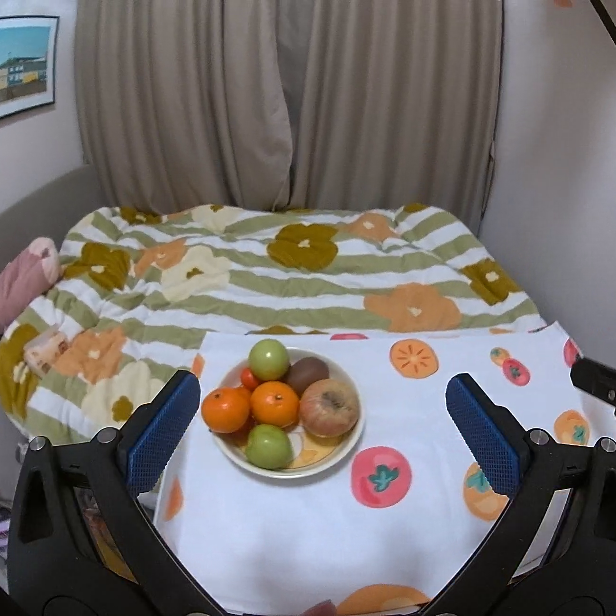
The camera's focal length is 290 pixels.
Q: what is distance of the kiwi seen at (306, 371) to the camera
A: 15.0 inches
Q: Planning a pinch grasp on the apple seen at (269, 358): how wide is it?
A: 2.1 inches
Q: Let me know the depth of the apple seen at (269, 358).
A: 14.0 inches
